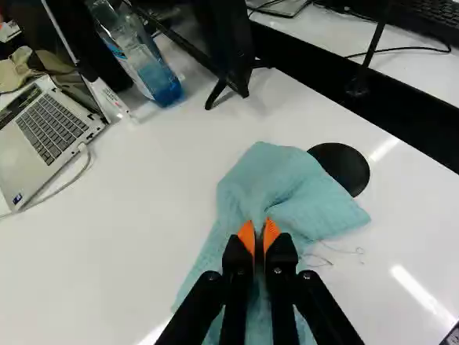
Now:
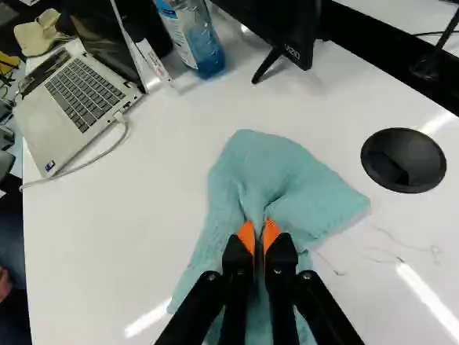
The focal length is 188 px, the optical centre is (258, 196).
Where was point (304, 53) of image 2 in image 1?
[240, 83]
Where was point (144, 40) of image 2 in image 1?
[99, 79]
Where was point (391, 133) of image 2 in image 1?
[324, 148]
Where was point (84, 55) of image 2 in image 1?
[53, 90]
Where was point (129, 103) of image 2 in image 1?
[92, 134]
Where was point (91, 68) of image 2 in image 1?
[59, 103]
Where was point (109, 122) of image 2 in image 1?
[73, 153]
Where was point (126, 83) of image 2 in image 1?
[90, 115]
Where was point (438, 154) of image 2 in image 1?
[363, 163]
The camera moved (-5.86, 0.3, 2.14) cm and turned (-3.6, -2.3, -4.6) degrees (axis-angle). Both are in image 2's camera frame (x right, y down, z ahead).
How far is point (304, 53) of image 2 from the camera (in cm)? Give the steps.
Match in image 1: (240, 83)
Lens distortion: small
With the camera's turn undone = (240, 83) rotated by (3.6, 2.3, 4.6) degrees = (257, 66)
Disparity in x = 257 - 304 = -47 px
Pixels from centre = 257 - 258 = -1 px
Depth = (focal length · move right - pixels from centre · move ahead) / disparity = (188 · (-5.86) - (-1) · 2.14) / (-47) = (-1101.68 - (-2.14)) / (-47) = -1099.54 / (-47) = 23.4 cm
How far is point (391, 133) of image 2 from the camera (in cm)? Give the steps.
Match in image 1: (324, 148)
Lens distortion: small
With the camera's turn undone = (324, 148) rotated by (3.6, 2.3, 4.6) degrees = (338, 140)
Disparity in x = 338 - 391 = -53 px
Pixels from centre = 338 - 258 = 80 px
Depth = (focal length · move right - pixels from centre · move ahead) / disparity = (188 · (-5.86) - 80 · 2.14) / (-53) = (-1101.68 - 171.2) / (-53) = -1272.88 / (-53) = 24.0 cm
